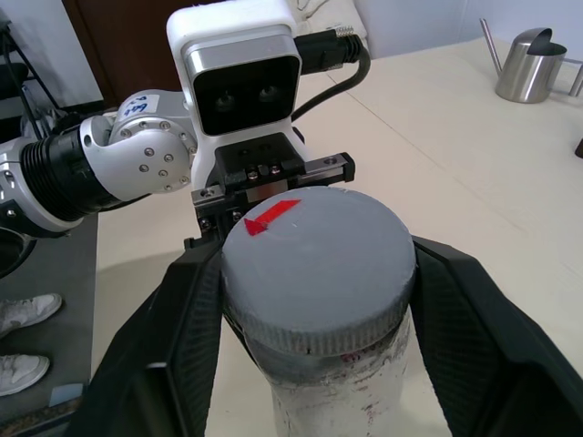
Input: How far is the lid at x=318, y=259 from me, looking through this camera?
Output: 3 inches
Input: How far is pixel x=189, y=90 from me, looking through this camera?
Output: 5 inches
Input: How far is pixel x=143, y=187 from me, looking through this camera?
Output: 9 inches
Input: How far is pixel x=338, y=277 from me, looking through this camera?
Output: 3 inches
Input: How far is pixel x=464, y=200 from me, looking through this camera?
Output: 15 inches
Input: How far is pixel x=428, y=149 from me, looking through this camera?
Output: 18 inches
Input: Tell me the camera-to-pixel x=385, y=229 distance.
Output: 4 inches
